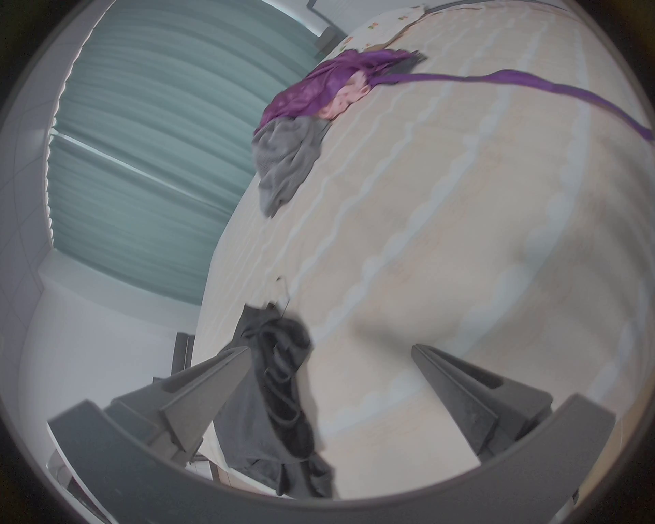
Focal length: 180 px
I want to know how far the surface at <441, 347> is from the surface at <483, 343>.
roughly 0.023 m
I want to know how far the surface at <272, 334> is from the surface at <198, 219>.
roughly 1.814 m
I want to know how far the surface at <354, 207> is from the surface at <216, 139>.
roughly 1.554 m
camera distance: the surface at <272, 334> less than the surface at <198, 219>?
Yes.
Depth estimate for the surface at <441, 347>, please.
It's about 0.082 m away.
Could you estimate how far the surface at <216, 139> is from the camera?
1.066 m.
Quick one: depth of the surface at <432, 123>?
0.132 m from the camera.
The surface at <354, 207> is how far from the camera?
It's 0.178 m away.
